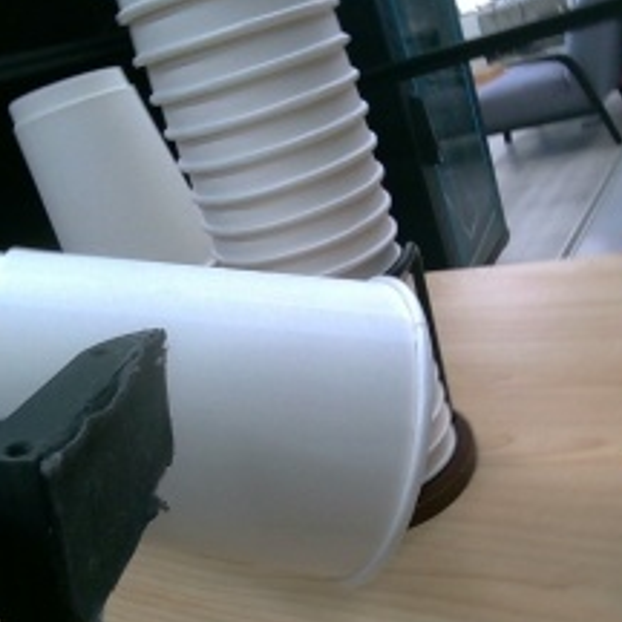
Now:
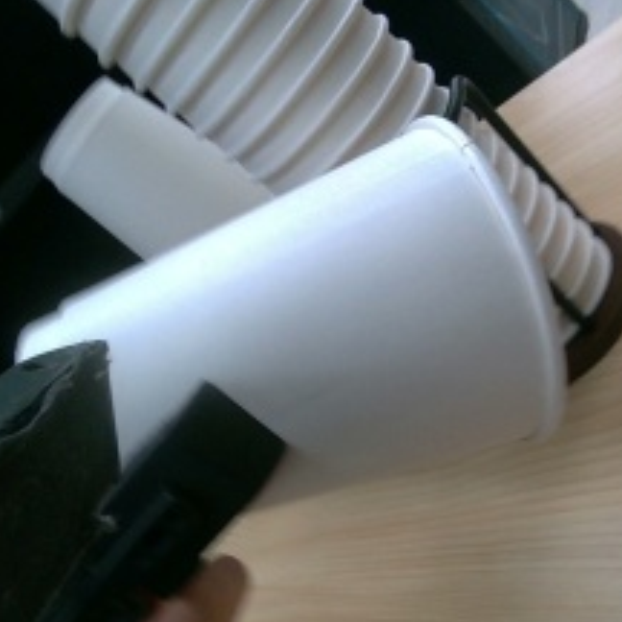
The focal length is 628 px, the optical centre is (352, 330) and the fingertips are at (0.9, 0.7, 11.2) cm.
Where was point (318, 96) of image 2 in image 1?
[302, 198]
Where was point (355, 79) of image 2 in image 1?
[339, 202]
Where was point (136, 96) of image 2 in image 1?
[139, 99]
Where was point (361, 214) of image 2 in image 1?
[308, 323]
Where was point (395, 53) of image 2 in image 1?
[377, 199]
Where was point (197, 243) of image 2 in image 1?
[165, 269]
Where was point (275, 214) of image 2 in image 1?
[241, 284]
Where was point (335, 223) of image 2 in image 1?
[284, 319]
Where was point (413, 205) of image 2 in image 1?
[353, 338]
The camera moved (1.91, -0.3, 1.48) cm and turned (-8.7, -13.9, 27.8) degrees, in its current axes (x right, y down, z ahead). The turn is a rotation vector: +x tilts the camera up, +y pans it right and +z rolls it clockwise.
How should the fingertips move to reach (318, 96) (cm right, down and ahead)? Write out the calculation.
Match in image 1: (302, 198)
Lens distortion: small
With the camera's turn undone = (302, 198) rotated by (8.7, 13.9, -27.8) degrees = (369, 102)
Parallax in x = 369 − 318 = 51 px
Pixels from centre = 369 − 352 = 17 px
Depth = (focal length × move right − pixels from centre × move ahead) / parallax = (628 × 1.91 − 17 × 1.48) / 51 = (1199.48 − 25.16) / 51 = 1174.32 / 51 = 23.0 cm
Right of the camera = (x − centre x) × depth / focal length = (318 − 352) × 23.0 / 628 = -1.2 cm
Down from the camera = (y − centre y) × depth / focal length = (96 − 330) × 23.0 / 628 = -8.6 cm
From the fingertips = (right, down, depth) − fingertips = (-1.2, -8.6, 23.0) − (0.9, 0.7, 11.2) = (-2.1, -9.3, 11.8) cm
If I closed now, would that point be between the fingertips? no
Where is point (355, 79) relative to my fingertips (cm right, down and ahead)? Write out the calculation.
Match in image 1: (339, 202)
Lens distortion: small
With the camera's turn undone = (339, 202) rotated by (8.7, 13.9, -27.8) degrees = (404, 85)
Parallax in x = 404 − 355 = 49 px
Pixels from centre = 404 − 352 = 52 px
Depth = (focal length × move right − pixels from centre × move ahead) / parallax = (628 × 1.91 − 52 × 1.48) / 49 = (1199.48 − 76.96) / 49 = 1122.52 / 49 = 22.9 cm
Right of the camera = (x − centre x) × depth / focal length = (355 − 352) × 22.9 / 628 = 0.1 cm
Down from the camera = (y − centre y) × depth / focal length = (79 − 330) × 22.9 / 628 = -9.2 cm
From the fingertips = (right, down, depth) − fingertips = (0.1, -9.2, 22.9) − (0.9, 0.7, 11.2) = (-0.8, -9.9, 11.7) cm
If I closed now, would that point be between the fingertips? no
